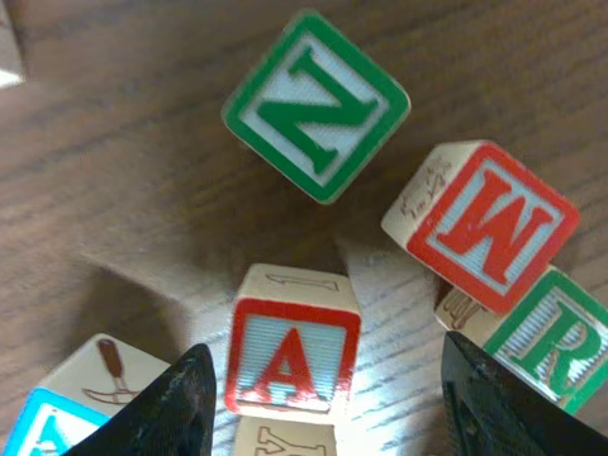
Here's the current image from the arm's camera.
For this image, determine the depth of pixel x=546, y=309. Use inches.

3.6 inches

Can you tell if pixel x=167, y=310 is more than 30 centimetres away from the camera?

no

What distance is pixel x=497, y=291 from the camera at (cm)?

9.1 centimetres

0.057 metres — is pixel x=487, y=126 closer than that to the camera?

no

